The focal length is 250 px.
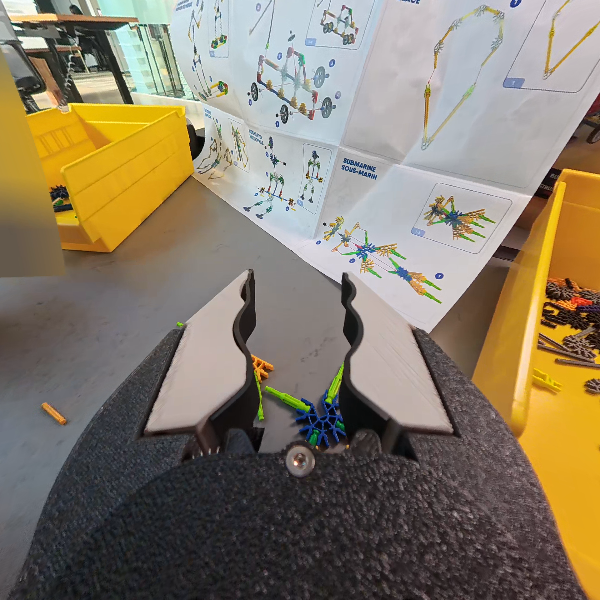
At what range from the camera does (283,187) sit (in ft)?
1.238

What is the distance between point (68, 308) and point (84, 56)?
23.014 ft

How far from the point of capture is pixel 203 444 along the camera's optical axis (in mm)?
64

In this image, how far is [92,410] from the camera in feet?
0.630

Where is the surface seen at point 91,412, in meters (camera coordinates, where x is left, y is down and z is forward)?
(0.158, 0.085, 0.191)

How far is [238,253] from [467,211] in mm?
254

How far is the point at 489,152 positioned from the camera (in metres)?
0.221

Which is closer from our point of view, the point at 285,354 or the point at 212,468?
the point at 212,468

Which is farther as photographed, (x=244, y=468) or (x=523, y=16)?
(x=523, y=16)

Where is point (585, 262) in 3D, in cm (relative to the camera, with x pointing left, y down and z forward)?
(-30.2, -3.9, 26.6)

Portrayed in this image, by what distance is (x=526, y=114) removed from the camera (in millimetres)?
204

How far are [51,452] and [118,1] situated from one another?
6.441 m

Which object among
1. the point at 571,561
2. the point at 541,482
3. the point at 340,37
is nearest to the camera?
the point at 571,561

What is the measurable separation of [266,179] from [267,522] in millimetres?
434

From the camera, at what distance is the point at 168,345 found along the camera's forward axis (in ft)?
0.280

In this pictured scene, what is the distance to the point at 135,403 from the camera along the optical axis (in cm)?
6.7

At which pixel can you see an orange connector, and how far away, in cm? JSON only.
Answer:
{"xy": [261, 367], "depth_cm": 20.7}

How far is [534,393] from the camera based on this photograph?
0.196 metres
